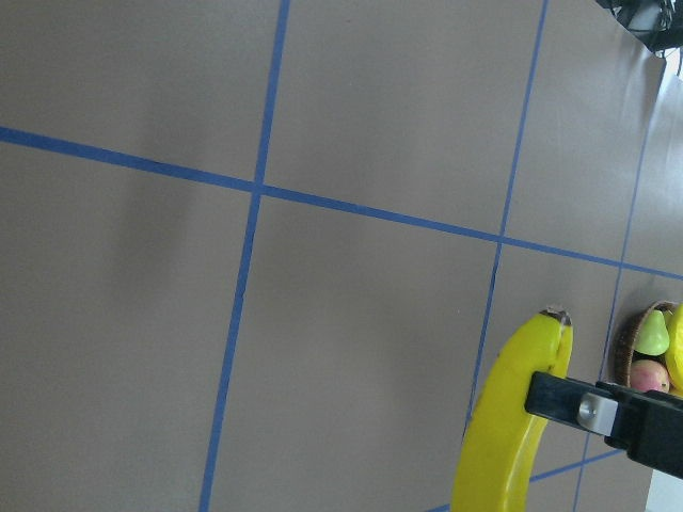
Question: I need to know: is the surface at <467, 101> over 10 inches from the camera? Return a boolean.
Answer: True

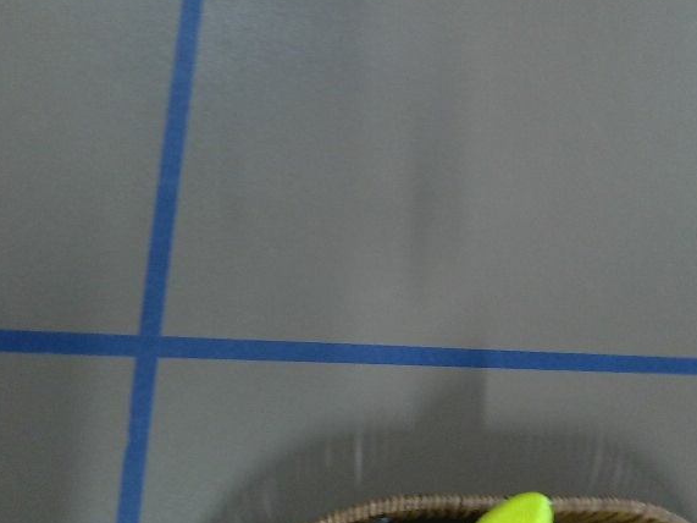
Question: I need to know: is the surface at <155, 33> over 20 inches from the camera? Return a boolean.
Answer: False

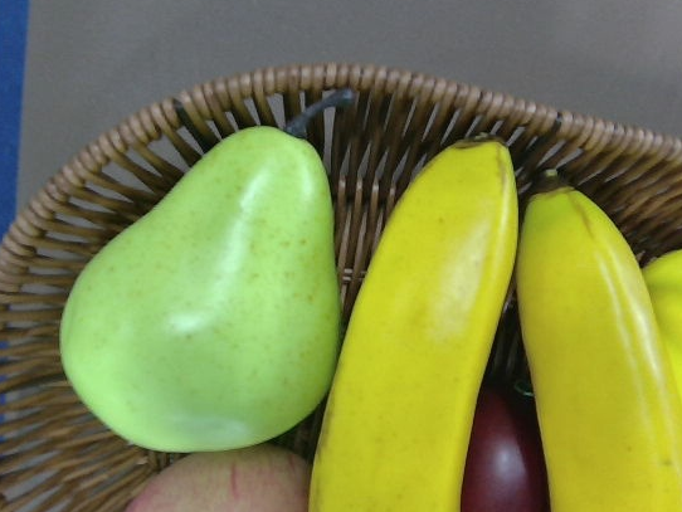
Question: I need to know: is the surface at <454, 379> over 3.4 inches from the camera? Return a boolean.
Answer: True

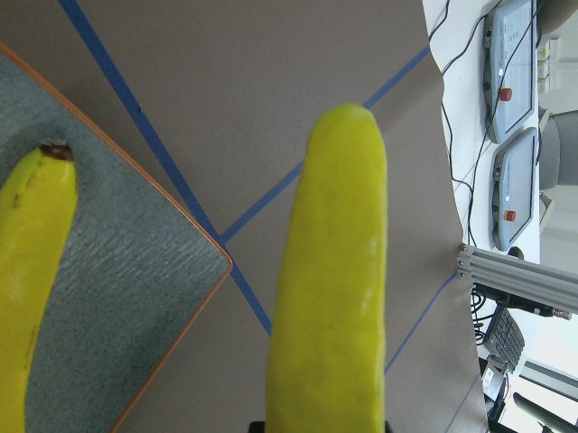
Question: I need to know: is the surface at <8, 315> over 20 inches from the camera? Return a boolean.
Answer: False

